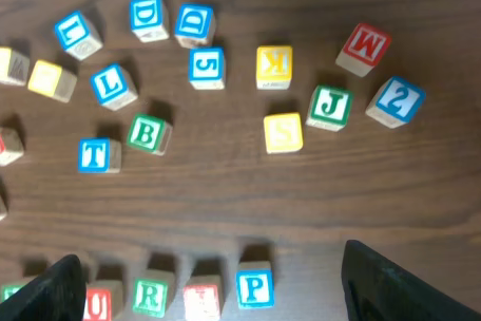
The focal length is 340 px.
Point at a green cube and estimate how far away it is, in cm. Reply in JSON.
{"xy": [331, 99], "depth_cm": 28.6}
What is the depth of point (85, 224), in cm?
34.7
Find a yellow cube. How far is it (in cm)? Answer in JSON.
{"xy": [273, 55], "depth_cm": 29.7}
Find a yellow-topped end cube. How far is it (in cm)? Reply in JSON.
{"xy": [283, 127], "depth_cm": 29.2}
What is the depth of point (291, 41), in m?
0.33
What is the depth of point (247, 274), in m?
0.28
